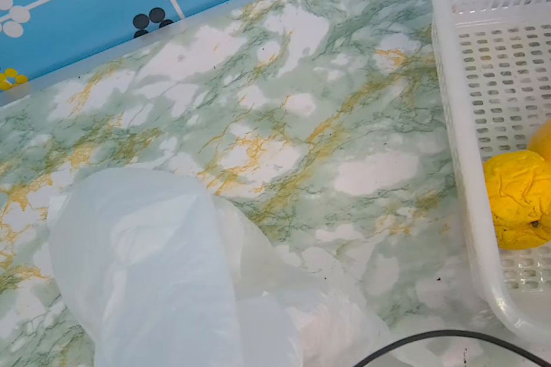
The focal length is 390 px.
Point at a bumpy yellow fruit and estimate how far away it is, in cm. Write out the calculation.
Position in the image: (529, 199)
Endpoints: (519, 151), (539, 245)
Span in the image = √((539 − 519)² + (245 − 151)²) = 96 px
Actual span ≈ 7.3 cm
Depth = focal length × actual span ÷ span in the image = 390 × 7.3 ÷ 96 = 29.7 cm
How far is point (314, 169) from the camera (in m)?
0.41
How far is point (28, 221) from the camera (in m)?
0.44
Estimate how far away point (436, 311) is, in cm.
35.7
